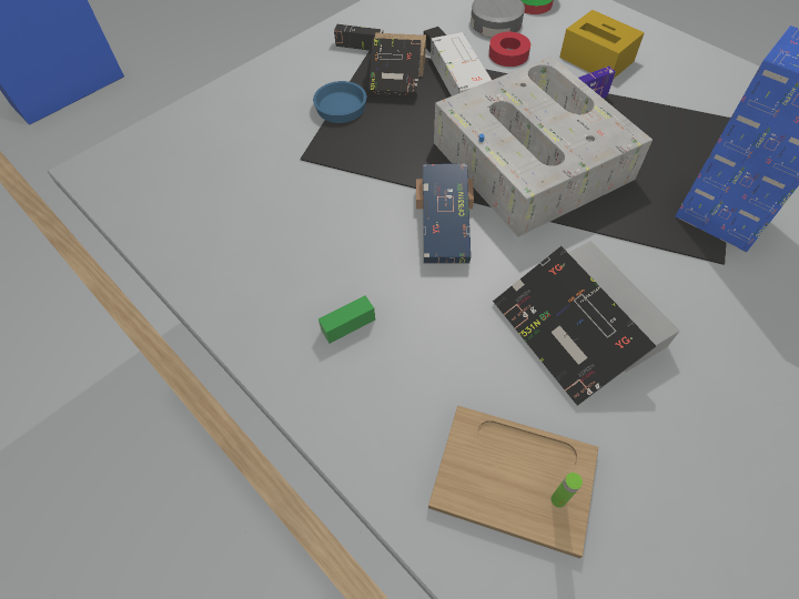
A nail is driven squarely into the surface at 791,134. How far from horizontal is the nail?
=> 0°
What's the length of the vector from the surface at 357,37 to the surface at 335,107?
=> 14.7cm
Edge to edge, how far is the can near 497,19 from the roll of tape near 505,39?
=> 0.8cm
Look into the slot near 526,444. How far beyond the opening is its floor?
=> 0.4cm
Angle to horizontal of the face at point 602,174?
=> 90°
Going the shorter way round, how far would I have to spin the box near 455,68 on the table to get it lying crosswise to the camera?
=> 74°
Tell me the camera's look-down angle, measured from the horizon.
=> 57°
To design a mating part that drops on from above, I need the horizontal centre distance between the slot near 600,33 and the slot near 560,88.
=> 17.9cm
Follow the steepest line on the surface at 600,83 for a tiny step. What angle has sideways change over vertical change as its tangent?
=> 1°
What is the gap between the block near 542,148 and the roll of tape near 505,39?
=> 8.5cm
